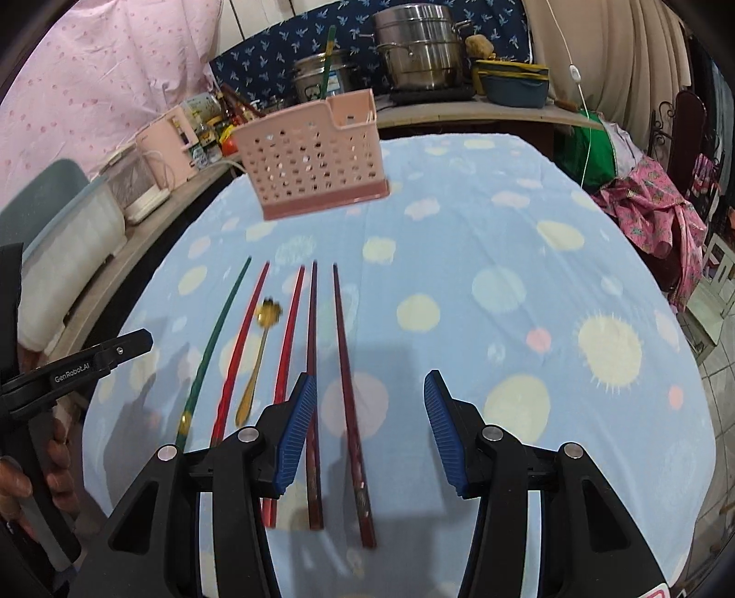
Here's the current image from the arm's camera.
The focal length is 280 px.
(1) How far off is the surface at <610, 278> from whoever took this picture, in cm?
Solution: It's about 19 cm away.
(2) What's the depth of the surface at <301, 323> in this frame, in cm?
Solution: 24 cm, roughly.
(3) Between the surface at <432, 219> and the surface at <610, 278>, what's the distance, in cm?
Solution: About 20 cm.
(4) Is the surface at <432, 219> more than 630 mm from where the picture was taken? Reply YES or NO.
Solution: NO.
